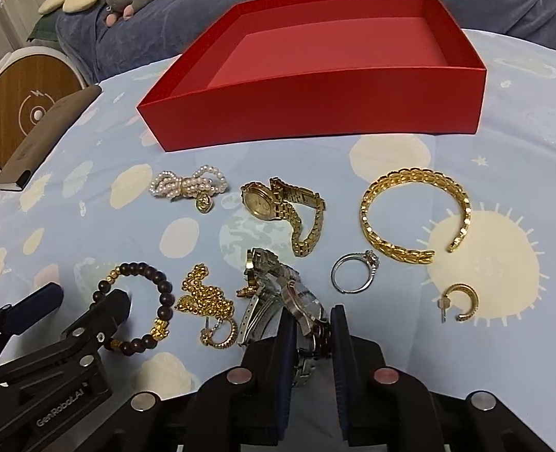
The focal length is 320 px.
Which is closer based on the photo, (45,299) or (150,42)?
(45,299)

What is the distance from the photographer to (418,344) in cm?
11.9

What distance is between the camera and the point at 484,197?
0.148m

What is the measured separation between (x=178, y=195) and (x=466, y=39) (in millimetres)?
228

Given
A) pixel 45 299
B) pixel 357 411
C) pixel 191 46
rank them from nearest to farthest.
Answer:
pixel 357 411, pixel 45 299, pixel 191 46

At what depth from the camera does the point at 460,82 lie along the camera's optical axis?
0.480ft

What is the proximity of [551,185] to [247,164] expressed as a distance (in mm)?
199

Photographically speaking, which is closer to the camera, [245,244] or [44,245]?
[245,244]

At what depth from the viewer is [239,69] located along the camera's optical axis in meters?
0.308

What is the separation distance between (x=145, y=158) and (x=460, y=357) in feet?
0.886

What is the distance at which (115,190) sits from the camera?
0.246 metres

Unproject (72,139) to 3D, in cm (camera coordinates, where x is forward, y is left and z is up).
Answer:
(35.6, 28.4, 11.7)

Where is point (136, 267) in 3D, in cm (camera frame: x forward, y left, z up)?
(18.7, 9.0, -2.5)

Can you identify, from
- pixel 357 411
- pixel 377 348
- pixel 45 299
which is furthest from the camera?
pixel 45 299

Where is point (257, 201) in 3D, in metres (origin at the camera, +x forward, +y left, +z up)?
(0.176, 0.011, 0.014)

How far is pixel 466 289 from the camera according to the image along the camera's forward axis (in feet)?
0.405

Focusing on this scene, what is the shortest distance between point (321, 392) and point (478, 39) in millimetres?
349

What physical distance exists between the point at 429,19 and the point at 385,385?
1.197 ft

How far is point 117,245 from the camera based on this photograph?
0.207m

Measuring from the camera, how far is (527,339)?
101 mm

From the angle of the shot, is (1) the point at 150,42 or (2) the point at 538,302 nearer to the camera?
(2) the point at 538,302

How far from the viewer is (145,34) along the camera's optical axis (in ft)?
2.684

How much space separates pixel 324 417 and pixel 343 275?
2.63 inches
